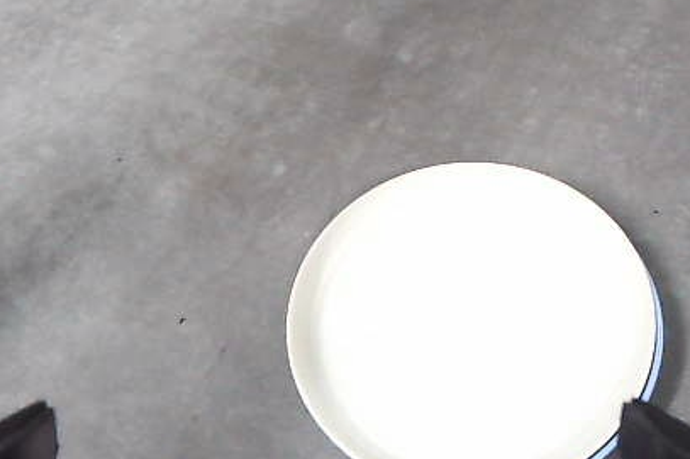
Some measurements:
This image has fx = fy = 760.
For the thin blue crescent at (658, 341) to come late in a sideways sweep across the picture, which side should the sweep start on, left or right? left
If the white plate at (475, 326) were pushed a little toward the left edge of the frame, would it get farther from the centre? no
